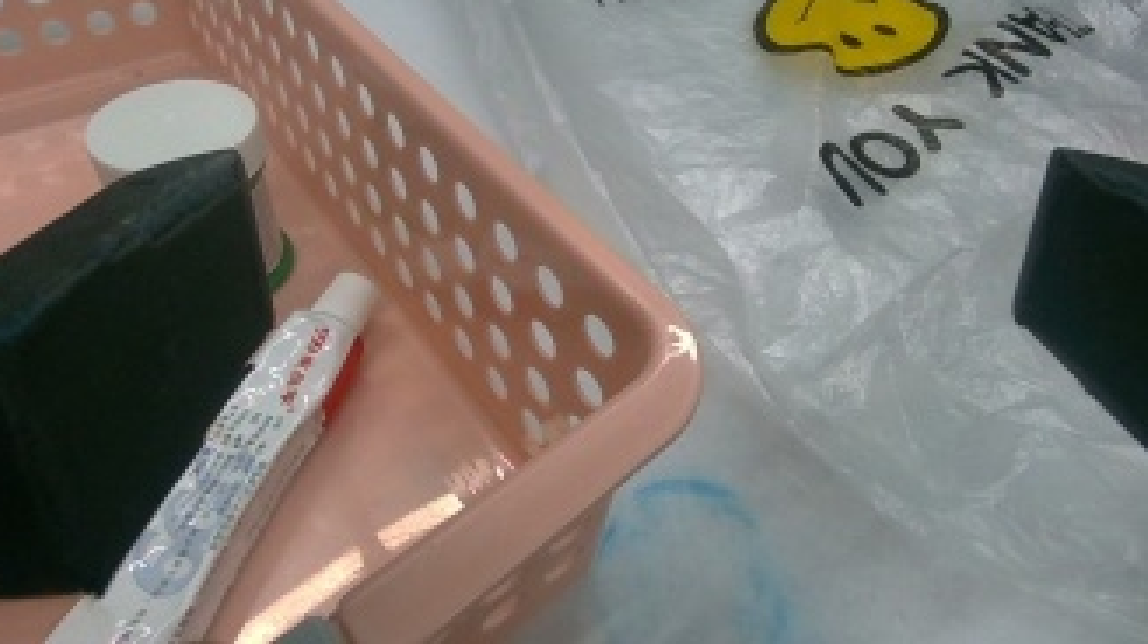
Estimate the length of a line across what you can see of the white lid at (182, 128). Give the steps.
Actual span ≈ 4.0 cm
Edges: (88, 133), (256, 125)
Span in the image = √((256 − 88)² + (133 − 125)²) = 168 px
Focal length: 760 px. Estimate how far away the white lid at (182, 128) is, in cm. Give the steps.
Depth = focal length × actual span ÷ span in the image = 760 × 4.0 ÷ 168 = 18.1 cm
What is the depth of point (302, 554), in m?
0.17
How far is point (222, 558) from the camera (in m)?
0.16
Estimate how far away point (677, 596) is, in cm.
17.2
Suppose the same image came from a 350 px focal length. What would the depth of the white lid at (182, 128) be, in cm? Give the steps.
Depth = focal length × actual span ÷ span in the image = 350 × 4.0 ÷ 168 = 8.3 cm
